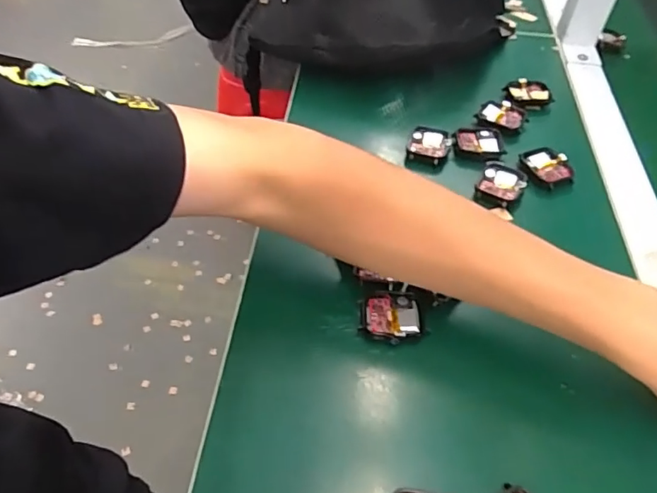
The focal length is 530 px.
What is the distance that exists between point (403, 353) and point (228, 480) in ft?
0.452

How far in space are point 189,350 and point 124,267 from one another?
1.020ft

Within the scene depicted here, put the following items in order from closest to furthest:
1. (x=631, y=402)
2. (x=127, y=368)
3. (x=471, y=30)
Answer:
(x=631, y=402) < (x=471, y=30) < (x=127, y=368)

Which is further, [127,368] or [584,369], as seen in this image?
[127,368]

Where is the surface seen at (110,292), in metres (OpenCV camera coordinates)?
(-0.530, 0.113, 1.285)

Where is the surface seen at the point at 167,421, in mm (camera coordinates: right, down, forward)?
(-334, 362, 1079)

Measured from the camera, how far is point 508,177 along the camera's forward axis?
46.5 cm

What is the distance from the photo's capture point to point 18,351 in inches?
45.63

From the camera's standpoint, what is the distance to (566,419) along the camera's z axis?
327 mm

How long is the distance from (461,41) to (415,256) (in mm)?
316

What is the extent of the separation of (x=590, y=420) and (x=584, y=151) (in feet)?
0.942

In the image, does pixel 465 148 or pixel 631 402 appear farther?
pixel 465 148

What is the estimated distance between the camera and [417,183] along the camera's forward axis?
320mm

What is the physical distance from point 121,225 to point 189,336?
0.979m

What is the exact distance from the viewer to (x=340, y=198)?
313 millimetres

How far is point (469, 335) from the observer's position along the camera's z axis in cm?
36.4

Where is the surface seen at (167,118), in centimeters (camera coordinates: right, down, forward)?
(-8.7, -6.9, 29.0)

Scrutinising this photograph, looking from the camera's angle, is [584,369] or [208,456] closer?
[208,456]

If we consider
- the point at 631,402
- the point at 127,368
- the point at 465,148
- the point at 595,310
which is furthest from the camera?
the point at 127,368

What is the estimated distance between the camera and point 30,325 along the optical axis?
120.7 cm

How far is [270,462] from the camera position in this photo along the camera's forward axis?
1.009 ft

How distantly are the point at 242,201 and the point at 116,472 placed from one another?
31.9 cm

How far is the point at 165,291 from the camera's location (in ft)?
4.259
